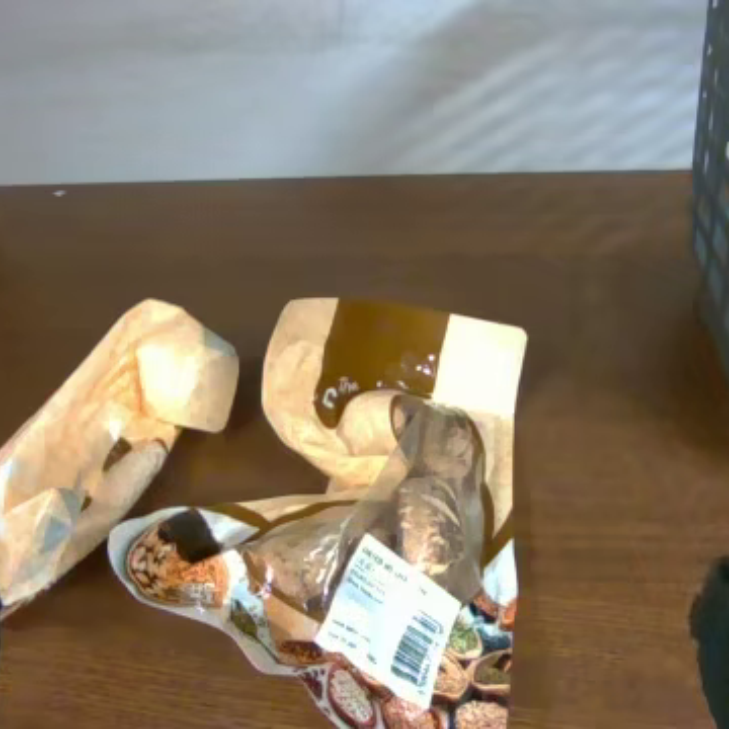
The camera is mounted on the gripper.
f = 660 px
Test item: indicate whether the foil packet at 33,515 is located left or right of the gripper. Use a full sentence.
The lateral correction needed for the foil packet at 33,515 is to the left.
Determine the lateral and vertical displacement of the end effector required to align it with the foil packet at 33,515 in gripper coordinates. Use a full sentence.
The alignment correction needed for the foil packet at 33,515 in the gripper frame is 12.6cm left and 8.6cm down.
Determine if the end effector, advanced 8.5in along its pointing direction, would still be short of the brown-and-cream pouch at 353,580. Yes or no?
no
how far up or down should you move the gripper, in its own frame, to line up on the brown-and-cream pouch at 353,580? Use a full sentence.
For the arm to point straight at the brown-and-cream pouch at 353,580, its up/down shift in the gripper's frame is 8.8cm down.
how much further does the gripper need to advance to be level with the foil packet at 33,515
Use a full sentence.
In the pointing direction, the distance still to close between the jaws and the foil packet at 33,515 is 12.4cm.
